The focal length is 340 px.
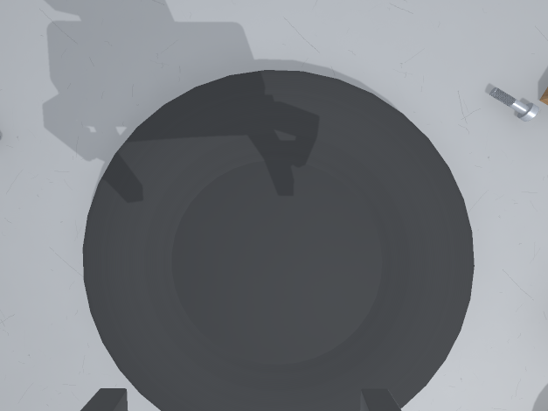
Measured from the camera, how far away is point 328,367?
0.829 feet

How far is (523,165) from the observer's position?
23.8 centimetres

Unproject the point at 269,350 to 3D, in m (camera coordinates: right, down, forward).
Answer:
(-0.003, 0.109, 0.255)

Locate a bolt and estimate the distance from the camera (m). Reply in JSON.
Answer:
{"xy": [516, 105], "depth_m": 0.225}

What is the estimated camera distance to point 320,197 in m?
0.240

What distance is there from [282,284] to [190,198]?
92 millimetres

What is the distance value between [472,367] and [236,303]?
0.609ft

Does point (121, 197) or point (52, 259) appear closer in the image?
point (121, 197)

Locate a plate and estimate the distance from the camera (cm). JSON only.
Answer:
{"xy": [277, 250], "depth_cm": 24.5}

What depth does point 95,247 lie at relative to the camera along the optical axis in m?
0.232

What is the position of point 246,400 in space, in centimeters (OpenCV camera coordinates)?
(-2.0, 14.5, 25.2)

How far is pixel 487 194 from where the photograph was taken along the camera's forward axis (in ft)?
0.791

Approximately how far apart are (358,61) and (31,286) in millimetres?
291

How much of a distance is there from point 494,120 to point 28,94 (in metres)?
0.326

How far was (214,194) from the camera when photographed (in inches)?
9.49

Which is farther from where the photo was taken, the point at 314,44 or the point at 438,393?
the point at 438,393

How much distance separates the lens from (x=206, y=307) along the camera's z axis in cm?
25.2

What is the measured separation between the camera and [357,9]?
8.96 inches

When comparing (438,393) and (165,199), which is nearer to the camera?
(165,199)
